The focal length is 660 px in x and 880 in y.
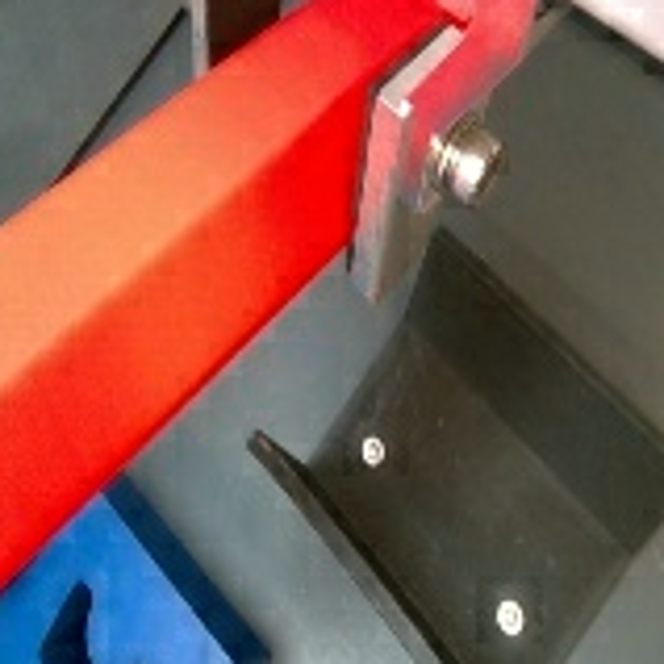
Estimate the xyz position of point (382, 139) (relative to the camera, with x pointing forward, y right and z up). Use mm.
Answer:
(122, 9, 27)

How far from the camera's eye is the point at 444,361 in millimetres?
305

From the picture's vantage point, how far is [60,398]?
10.1cm

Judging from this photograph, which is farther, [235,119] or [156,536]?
[156,536]

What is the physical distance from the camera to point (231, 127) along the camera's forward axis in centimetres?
12.3

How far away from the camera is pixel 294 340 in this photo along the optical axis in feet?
1.090

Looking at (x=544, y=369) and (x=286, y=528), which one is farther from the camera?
(x=286, y=528)

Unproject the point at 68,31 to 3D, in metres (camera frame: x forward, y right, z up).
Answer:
(0.366, -0.154, 0.133)

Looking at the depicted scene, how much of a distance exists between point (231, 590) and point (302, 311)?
0.356 ft

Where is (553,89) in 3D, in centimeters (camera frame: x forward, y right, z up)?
(33.0, 10.8, 8.9)

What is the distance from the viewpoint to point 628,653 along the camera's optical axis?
0.271m

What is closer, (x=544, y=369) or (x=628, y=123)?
(x=544, y=369)

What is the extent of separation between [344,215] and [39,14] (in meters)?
0.300

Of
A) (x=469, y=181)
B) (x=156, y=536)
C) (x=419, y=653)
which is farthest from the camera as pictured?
(x=156, y=536)

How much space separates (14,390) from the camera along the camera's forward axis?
9.5cm

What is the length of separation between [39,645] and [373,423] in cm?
16.5

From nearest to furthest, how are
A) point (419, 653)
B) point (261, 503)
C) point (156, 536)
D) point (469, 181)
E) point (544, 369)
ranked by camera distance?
point (469, 181)
point (419, 653)
point (544, 369)
point (156, 536)
point (261, 503)

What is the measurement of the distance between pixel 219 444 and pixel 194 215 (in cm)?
22.6

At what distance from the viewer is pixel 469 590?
28.1 cm

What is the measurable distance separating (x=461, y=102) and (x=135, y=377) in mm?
70

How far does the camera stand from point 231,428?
0.329 metres

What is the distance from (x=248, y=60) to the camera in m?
0.132

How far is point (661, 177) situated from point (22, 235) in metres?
0.289
